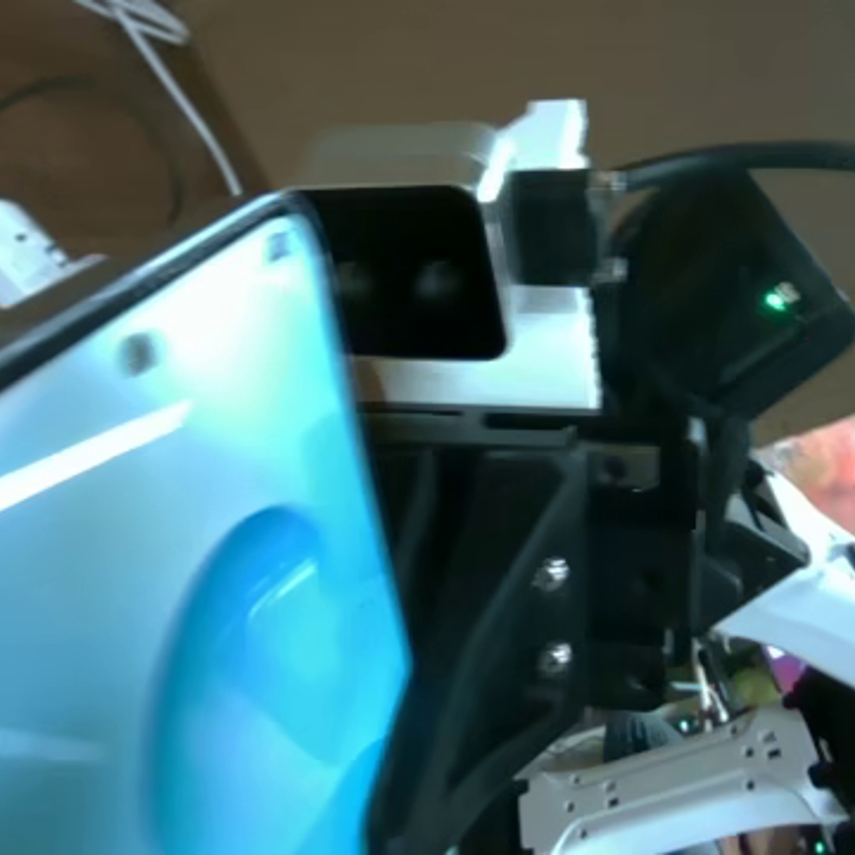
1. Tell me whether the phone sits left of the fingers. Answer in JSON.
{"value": true}
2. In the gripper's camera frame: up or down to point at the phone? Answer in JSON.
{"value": "up"}
